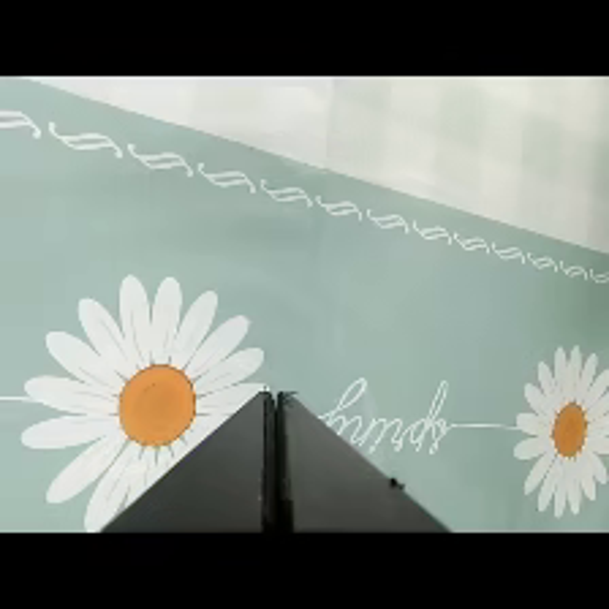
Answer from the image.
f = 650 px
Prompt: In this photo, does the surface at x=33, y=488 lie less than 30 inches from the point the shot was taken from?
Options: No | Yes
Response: Yes

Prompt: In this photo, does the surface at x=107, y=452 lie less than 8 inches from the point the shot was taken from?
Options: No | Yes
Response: No

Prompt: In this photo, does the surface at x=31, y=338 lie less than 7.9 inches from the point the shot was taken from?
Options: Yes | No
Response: No

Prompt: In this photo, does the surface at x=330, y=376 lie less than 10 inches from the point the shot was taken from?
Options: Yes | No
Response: No

